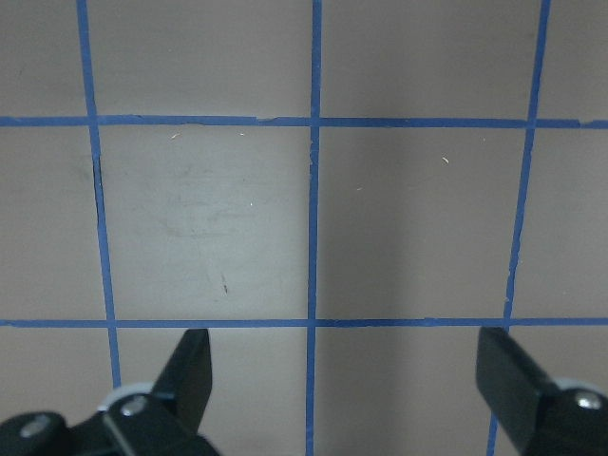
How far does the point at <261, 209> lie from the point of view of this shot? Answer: ~19.9 in
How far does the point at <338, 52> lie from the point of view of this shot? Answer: ~18.5 in
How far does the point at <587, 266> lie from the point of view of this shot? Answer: ~20.9 in
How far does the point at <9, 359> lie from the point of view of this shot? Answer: ~21.2 in
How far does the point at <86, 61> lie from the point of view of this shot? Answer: ~18.3 in
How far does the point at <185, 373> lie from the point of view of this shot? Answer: ~4.6 in
